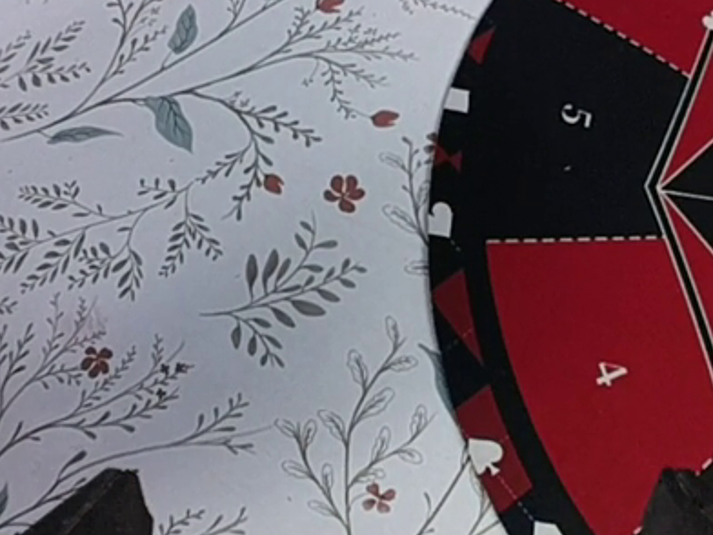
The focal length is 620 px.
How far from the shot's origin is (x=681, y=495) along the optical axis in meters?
0.083

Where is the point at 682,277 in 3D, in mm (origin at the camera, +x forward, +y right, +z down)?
(235, 136, 7)

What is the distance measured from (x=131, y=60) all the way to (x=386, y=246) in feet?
0.531

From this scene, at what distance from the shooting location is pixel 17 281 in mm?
258

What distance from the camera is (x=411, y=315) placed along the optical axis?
0.242 m

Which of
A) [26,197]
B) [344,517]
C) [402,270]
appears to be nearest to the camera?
[344,517]

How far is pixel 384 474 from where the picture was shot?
0.225 meters

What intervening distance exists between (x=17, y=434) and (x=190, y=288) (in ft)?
0.339

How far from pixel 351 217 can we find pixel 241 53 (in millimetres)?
102

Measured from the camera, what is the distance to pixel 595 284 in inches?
9.35

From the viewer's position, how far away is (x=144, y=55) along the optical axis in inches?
11.34

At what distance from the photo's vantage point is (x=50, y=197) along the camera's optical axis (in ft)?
0.884

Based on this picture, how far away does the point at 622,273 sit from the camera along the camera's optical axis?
23.8 centimetres

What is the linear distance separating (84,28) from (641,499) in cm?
34.8

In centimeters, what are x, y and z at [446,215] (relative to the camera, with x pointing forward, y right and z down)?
(25.0, 3.7, -2.1)

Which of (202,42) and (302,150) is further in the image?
(202,42)

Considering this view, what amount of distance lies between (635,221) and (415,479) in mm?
139

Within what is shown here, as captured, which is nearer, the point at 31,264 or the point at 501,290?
the point at 501,290

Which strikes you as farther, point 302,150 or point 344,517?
point 302,150

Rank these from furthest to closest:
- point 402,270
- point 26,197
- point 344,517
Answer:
point 26,197
point 402,270
point 344,517

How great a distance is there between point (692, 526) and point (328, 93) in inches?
9.32

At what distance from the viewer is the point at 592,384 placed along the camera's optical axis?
8.91 inches

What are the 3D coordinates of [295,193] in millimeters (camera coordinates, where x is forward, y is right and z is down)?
(260, -26, -31)
